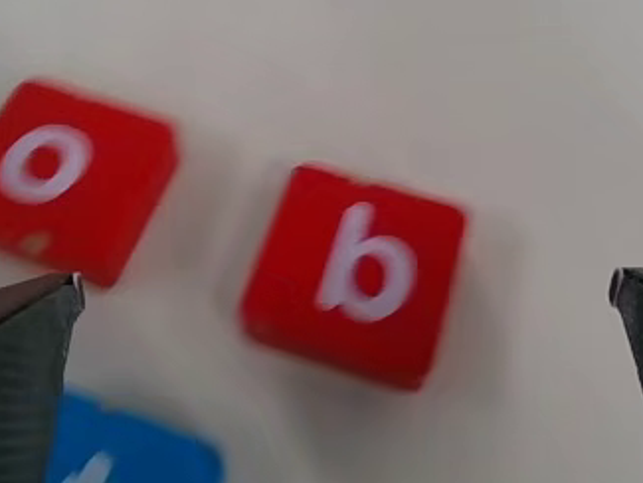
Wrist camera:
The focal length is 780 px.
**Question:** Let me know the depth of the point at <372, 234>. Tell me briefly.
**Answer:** Estimated at 0.131 meters.

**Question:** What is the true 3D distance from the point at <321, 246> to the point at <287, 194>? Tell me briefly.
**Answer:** Straight line: 0.012 meters.

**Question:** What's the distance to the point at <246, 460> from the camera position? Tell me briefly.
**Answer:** Close to 0.124 meters.

